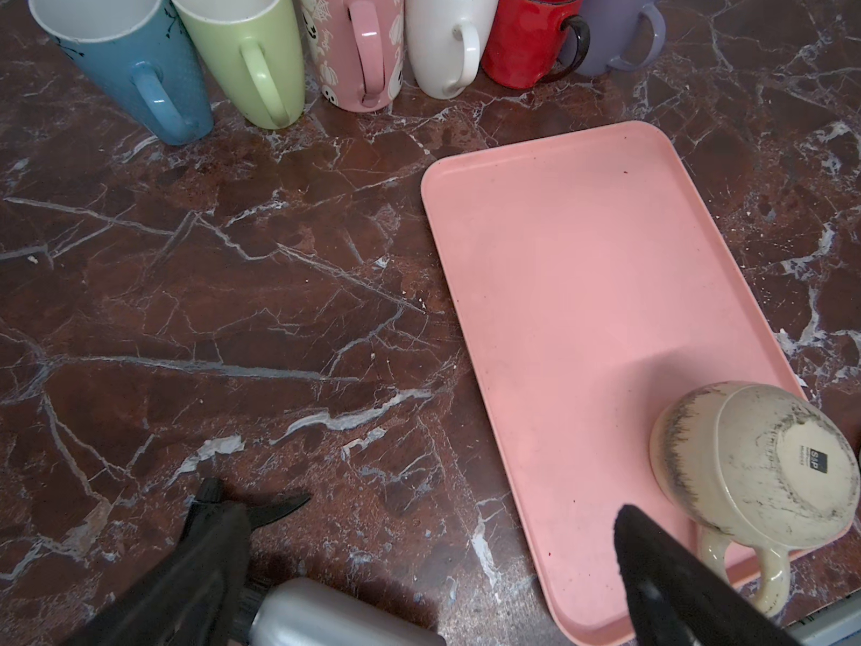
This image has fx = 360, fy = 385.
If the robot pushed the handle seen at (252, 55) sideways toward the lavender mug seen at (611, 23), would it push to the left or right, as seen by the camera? right
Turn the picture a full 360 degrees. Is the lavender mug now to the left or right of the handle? right
